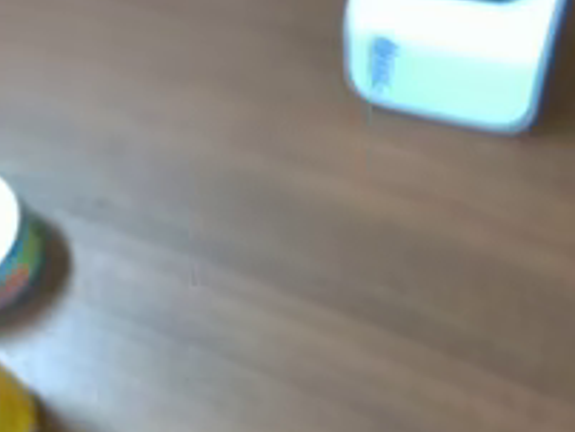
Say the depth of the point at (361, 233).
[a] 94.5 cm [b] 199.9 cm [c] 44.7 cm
c
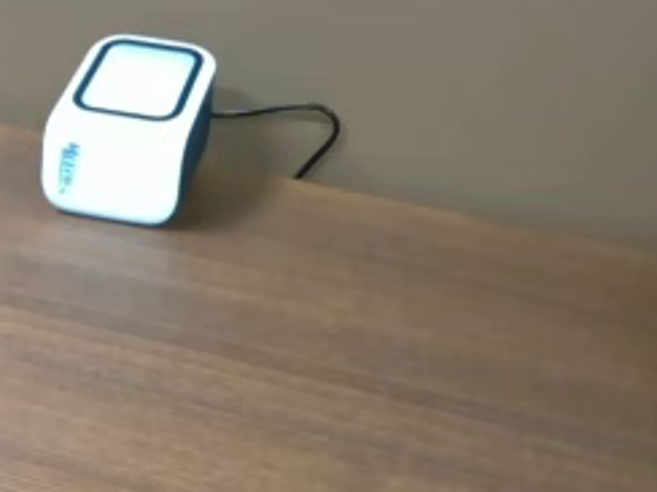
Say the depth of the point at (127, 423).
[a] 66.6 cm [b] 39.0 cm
b
